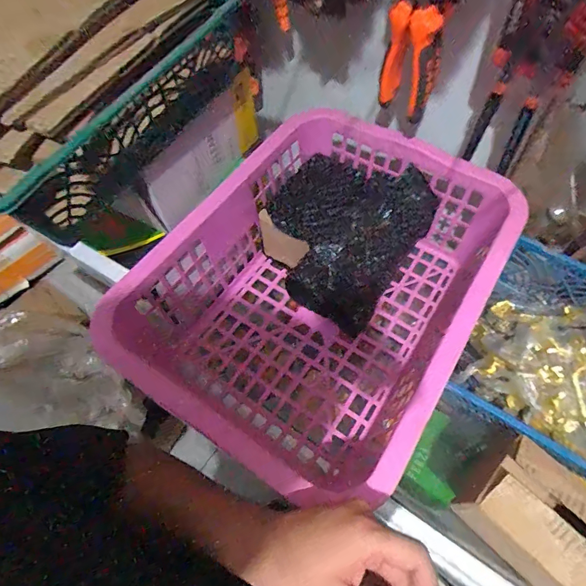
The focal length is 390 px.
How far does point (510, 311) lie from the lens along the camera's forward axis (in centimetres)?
47.9

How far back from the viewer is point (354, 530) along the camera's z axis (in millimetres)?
231

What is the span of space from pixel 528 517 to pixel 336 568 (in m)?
0.198

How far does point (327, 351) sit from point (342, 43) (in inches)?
16.02

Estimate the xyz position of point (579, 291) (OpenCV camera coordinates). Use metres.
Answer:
(0.354, -0.002, 0.468)

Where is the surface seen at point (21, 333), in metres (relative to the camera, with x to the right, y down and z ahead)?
(-0.399, 0.061, 0.590)

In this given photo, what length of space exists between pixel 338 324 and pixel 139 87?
334 mm

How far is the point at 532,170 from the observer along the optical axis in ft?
2.298

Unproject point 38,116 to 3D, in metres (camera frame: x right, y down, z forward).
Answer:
(-0.187, -0.130, 0.298)

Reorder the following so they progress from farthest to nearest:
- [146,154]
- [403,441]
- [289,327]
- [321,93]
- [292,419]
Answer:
[321,93], [289,327], [292,419], [146,154], [403,441]

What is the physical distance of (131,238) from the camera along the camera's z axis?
430 millimetres

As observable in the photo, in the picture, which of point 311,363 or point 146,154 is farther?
point 311,363

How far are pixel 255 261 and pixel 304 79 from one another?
0.951ft

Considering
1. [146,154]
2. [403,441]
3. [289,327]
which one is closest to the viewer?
[403,441]

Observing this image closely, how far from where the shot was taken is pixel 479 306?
370 mm

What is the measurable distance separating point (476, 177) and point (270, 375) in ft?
1.113

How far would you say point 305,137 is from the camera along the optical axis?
0.527 meters

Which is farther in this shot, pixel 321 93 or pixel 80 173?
pixel 321 93

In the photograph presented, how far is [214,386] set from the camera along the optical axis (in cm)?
46.7

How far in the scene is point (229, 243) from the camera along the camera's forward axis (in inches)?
19.61

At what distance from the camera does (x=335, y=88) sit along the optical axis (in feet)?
2.000

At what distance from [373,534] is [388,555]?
0.015 m

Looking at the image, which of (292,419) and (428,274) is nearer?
(292,419)
